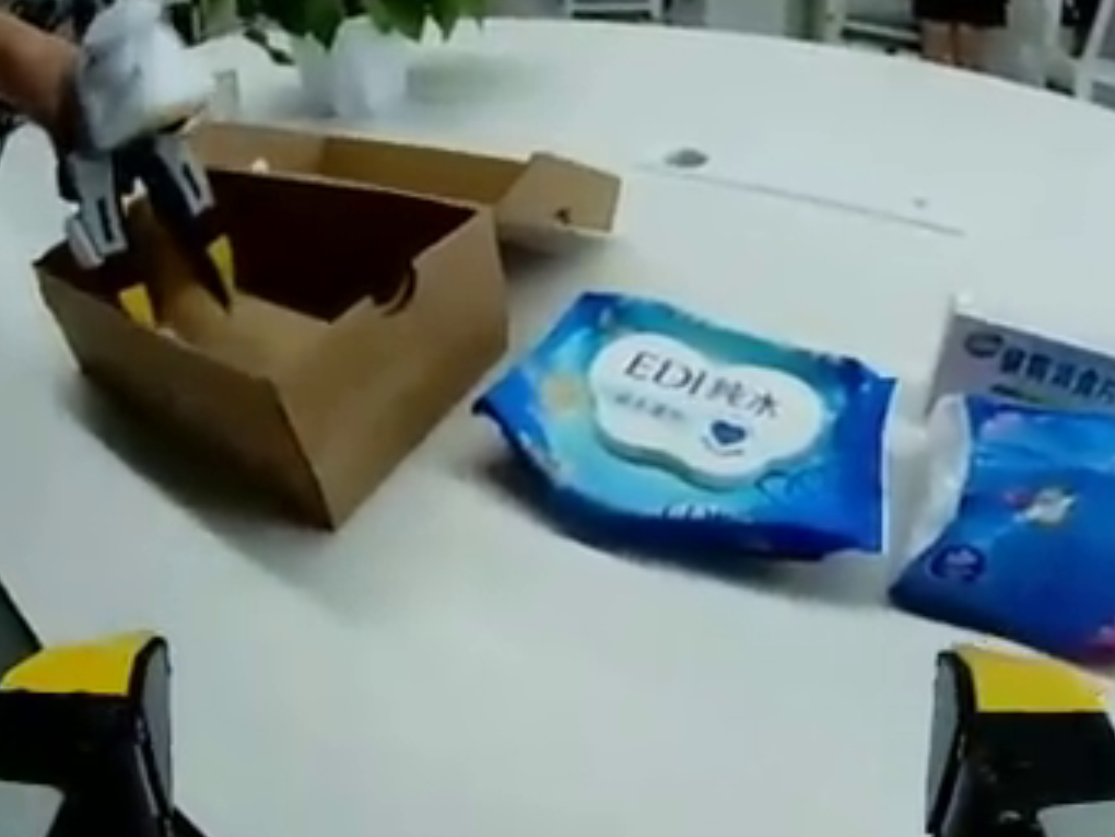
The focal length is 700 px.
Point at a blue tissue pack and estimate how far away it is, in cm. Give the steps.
Location: (680, 434)
Endpoints: (476, 403), (884, 449)
Span in pixels = √((884 - 476)² + (449 - 403)²) = 411 px
Actual span ≈ 17.9 cm
Distance from the camera = focal length × actual span / span in pixels = 700 × 17.9 / 411 = 30.5 cm
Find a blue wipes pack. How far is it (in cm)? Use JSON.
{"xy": [1057, 543], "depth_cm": 20.2}
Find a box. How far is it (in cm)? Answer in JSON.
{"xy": [365, 323], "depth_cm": 29.0}
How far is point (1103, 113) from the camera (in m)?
0.75
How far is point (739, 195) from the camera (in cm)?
55.1
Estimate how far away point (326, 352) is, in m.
0.27
